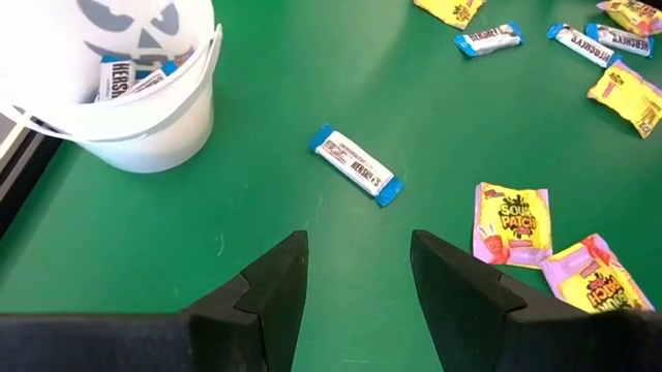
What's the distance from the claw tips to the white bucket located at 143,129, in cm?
I estimate 17.7 centimetres.

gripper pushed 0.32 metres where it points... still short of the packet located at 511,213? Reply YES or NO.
NO.

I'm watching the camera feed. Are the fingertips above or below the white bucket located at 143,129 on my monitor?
In the 2D image, the fingertips are below the white bucket located at 143,129.

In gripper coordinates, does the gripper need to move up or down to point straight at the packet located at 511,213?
Shift down.

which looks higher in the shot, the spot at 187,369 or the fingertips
The fingertips are higher in the shot.

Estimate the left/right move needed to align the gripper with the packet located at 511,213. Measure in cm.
I'd say 15.6 centimetres right.

